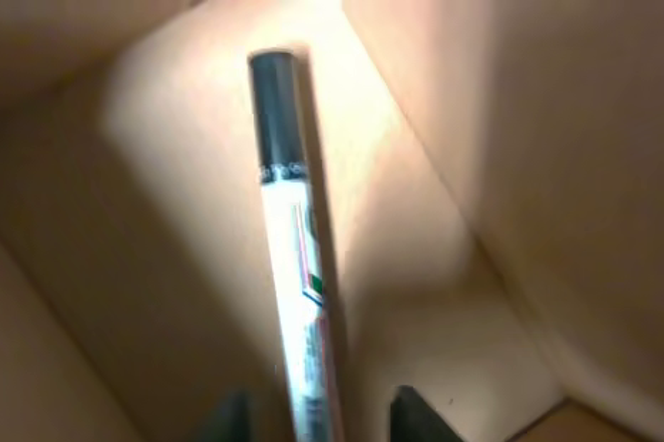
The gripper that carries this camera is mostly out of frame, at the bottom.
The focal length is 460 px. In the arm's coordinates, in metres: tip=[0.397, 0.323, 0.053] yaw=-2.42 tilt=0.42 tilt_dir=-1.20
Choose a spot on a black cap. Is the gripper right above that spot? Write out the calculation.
Black cap: at (278, 114)
Going straight down, the gripper lands at: (298, 372)
Gap right in the picture ≈ -0.005 m
Gap up in the picture ≈ 0.073 m
Picture right, in the arm's axes = (cos(yaw), sin(yaw)) = (cos(-2.42), sin(-2.42)) = (-0.751, -0.661)
Picture up, in the arm's axes = (-sin(yaw), cos(yaw)) = (0.661, -0.751)
Move = gap right × picture right + gap up × picture up = -0.005 × (-0.751, -0.661) + 0.073 × (0.661, -0.751) = (0.052, -0.052) m
Goal = tip + move = (0.397, 0.323) + (0.052, -0.052) = (0.449, 0.271) m
Distance to move = √(0.052² + (-0.052)²) = 0.074 m
Lined up (within 0.02 m)? 0.074 ≥ 0.02, so no
